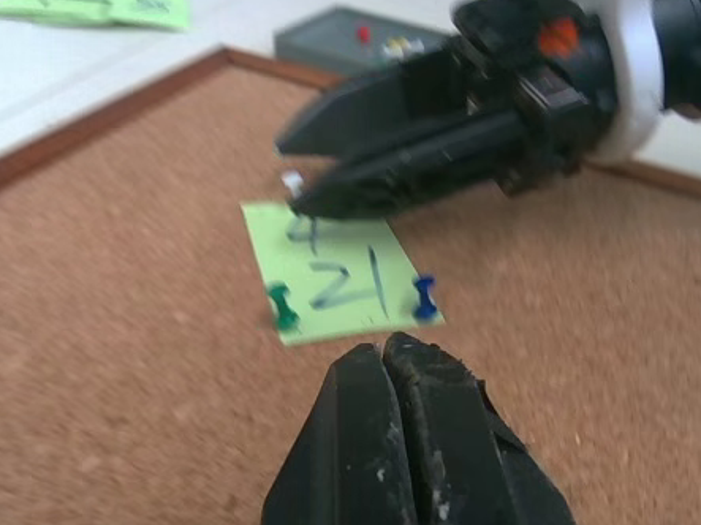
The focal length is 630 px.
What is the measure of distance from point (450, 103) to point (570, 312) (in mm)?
89

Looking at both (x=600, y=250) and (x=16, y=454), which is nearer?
(x=16, y=454)

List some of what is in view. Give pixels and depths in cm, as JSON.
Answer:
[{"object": "green note", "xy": [339, 272], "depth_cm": 20.8}, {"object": "blue pushpin", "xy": [426, 301], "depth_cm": 18.8}, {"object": "green pushpin", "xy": [284, 307], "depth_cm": 17.9}]

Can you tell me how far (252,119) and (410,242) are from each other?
0.372ft

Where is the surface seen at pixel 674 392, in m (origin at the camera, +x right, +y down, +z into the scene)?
(0.094, 0.038, 0.179)

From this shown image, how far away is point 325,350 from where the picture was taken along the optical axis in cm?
17.8

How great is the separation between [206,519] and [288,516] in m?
0.081

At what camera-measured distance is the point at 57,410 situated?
0.151 meters

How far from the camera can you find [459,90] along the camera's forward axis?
233mm

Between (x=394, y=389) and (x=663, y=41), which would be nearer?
(x=394, y=389)

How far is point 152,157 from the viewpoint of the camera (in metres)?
0.257

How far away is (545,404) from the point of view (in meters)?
0.170

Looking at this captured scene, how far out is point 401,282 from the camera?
8.12 inches

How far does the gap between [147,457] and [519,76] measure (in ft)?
0.480

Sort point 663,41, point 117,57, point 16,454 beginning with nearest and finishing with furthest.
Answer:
point 16,454
point 663,41
point 117,57

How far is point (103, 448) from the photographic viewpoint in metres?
0.144

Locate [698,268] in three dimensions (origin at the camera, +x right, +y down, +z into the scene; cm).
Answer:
(13.0, 0.2, 23.4)

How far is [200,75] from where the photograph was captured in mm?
329
